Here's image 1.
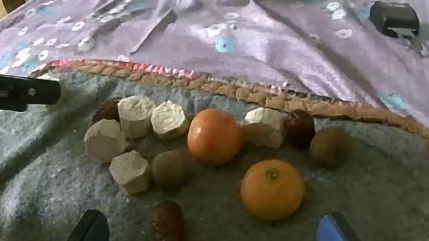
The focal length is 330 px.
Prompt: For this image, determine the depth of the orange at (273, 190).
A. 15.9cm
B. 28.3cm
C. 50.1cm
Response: A.

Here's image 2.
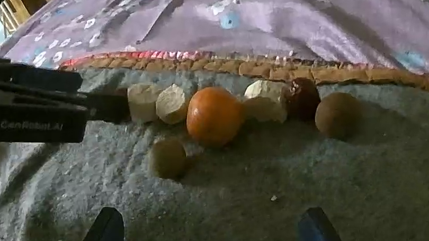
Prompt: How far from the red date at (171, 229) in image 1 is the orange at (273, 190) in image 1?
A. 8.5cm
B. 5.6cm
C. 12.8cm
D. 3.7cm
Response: B.

